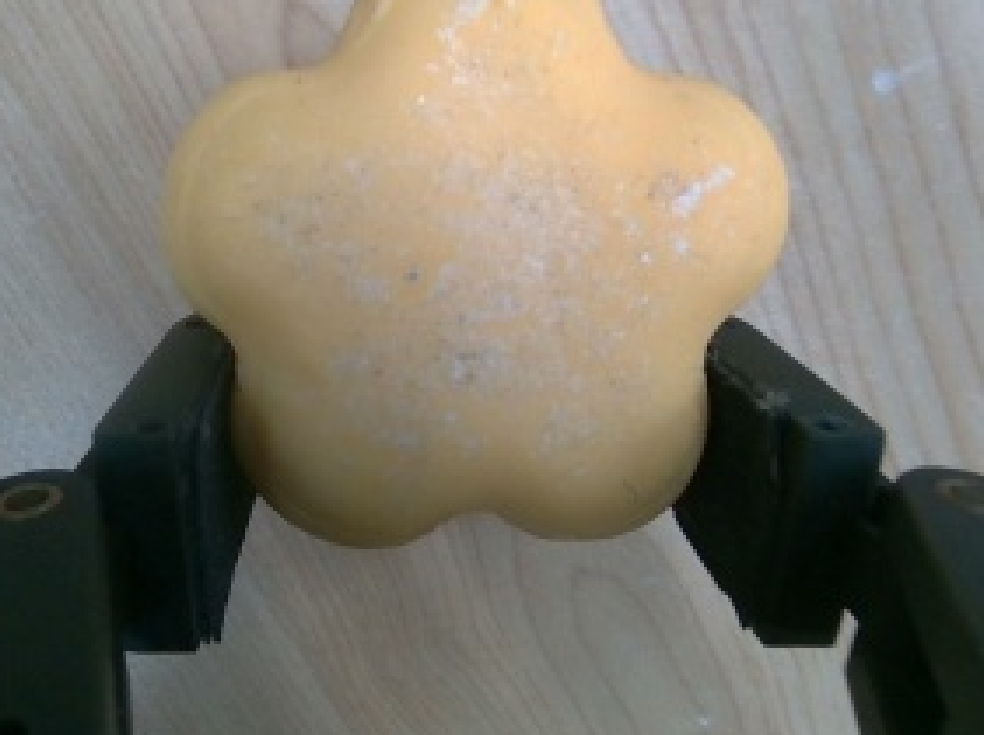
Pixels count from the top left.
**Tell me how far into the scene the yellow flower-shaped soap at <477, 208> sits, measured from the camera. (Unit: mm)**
71 mm

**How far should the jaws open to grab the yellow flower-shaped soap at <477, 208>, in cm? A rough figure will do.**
6 cm

